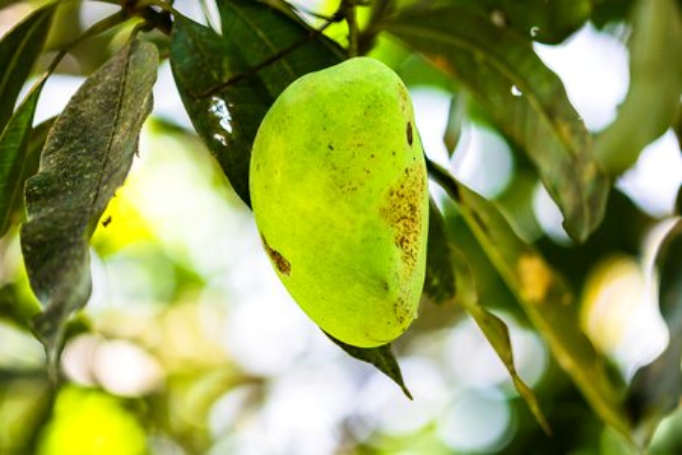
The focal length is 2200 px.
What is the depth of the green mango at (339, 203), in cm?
79.9
